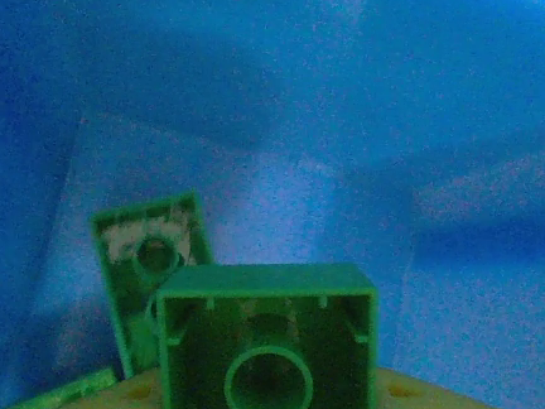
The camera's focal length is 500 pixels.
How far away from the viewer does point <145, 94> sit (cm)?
14.1 centimeters
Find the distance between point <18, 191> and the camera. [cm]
11.2 centimeters
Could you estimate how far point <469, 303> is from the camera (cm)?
14.8 centimeters
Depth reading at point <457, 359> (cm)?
14.8 centimeters
